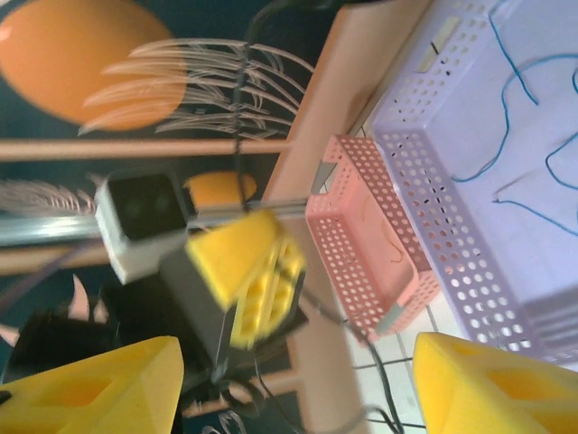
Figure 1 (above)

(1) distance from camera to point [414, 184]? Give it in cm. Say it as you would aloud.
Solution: Forty-four centimetres
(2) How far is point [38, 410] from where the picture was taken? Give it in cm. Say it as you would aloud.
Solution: Six centimetres
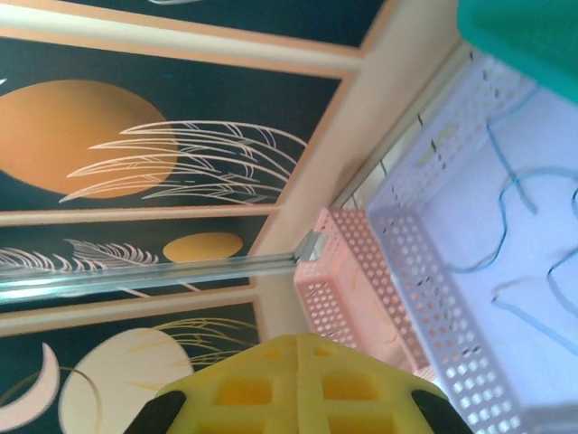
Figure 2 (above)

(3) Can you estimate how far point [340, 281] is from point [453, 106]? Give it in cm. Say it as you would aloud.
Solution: Forty-two centimetres
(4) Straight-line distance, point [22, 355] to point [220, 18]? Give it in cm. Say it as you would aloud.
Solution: Seventy-four centimetres
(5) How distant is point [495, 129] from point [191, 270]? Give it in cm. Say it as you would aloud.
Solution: Seventy-one centimetres
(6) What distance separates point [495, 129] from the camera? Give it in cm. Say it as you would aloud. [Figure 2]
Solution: Thirty-eight centimetres
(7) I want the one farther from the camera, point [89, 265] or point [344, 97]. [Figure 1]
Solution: Point [89, 265]
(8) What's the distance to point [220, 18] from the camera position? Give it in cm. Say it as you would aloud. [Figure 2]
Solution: Thirty-five centimetres
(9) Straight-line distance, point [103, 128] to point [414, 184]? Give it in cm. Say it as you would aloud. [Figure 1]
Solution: Forty-nine centimetres
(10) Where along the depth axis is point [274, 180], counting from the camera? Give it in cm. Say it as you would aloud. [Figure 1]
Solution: Eighty-five centimetres
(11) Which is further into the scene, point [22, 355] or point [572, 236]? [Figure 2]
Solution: Point [22, 355]
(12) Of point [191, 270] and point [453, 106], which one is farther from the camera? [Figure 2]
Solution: Point [191, 270]
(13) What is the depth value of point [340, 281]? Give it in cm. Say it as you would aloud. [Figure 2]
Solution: Sixty-nine centimetres
